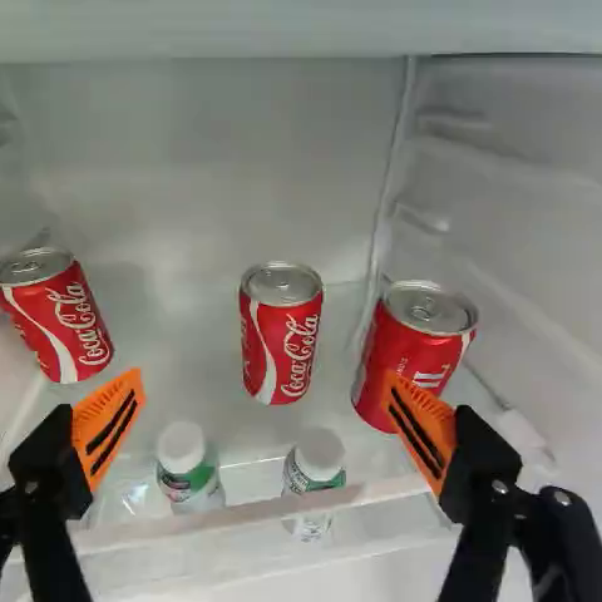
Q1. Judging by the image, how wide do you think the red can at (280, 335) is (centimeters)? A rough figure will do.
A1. 5 cm.

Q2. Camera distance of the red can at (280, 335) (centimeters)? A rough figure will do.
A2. 20 cm.

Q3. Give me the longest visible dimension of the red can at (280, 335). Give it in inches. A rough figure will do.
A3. 5 in.

